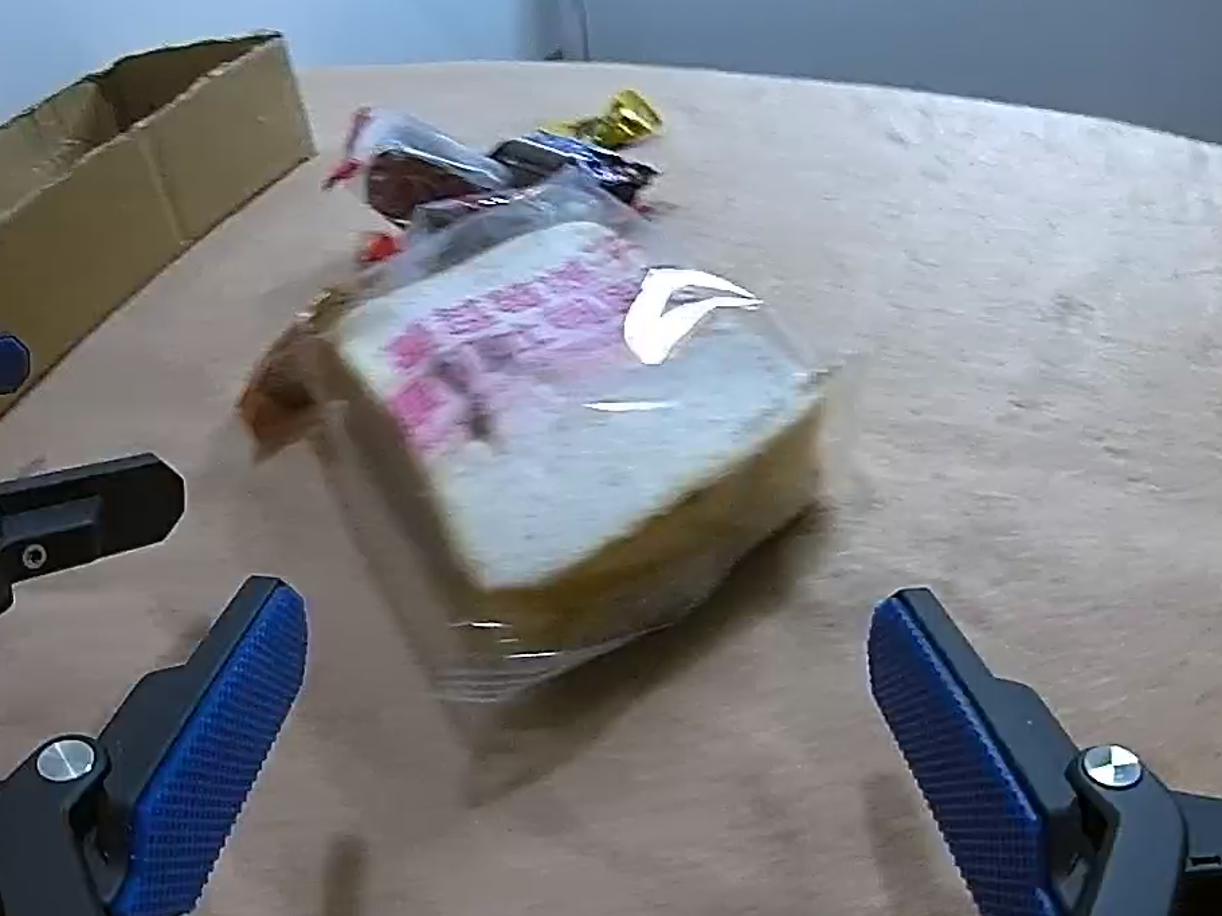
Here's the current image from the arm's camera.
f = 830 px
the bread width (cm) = 8.1
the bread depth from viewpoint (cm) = 15.7
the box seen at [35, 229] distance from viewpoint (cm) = 24.8
